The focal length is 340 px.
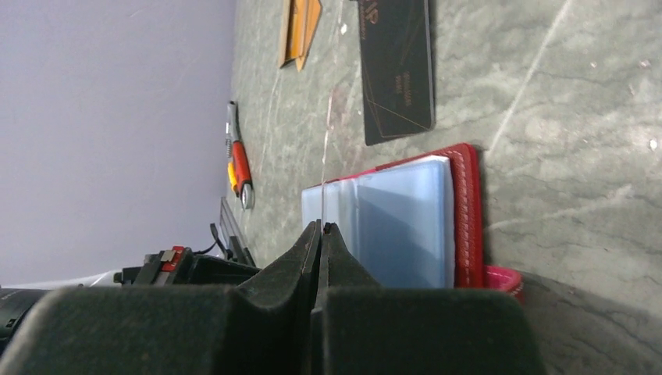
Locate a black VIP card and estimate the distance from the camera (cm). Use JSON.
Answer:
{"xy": [393, 71], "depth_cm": 15.7}

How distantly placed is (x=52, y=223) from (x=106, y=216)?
0.085m

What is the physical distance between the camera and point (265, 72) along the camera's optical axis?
40.0 cm

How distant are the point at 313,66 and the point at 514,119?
0.186 metres

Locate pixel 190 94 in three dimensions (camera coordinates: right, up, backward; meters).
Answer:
(-0.292, 0.182, -0.669)

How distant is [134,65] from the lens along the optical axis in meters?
0.619

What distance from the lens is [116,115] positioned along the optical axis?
628mm

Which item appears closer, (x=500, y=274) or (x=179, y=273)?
(x=500, y=274)

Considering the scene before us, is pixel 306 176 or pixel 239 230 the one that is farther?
pixel 239 230

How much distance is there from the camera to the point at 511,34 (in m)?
0.104

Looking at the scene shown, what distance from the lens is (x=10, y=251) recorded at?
608 millimetres

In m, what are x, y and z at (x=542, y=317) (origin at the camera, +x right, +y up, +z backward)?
(0.057, -0.036, -0.093)

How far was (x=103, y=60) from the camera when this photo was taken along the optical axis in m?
0.599

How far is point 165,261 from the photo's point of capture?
0.212 metres

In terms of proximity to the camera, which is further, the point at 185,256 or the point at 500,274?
the point at 185,256

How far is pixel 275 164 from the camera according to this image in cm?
35.4

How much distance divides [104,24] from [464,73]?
696mm
